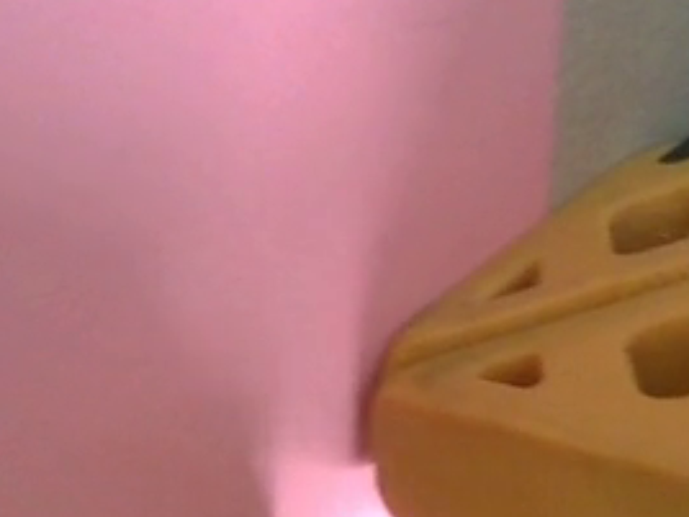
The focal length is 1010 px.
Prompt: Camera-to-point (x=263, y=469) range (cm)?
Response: 8.9 cm

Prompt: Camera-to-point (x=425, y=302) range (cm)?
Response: 9.4 cm

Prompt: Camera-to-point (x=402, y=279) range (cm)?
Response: 9.1 cm

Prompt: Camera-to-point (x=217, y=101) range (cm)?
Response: 6.9 cm

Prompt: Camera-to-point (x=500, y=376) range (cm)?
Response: 8.6 cm

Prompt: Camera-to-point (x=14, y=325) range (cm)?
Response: 6.6 cm

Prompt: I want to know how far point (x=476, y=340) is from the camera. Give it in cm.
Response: 9.0 cm

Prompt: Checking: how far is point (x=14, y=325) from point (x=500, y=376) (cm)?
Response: 4.1 cm

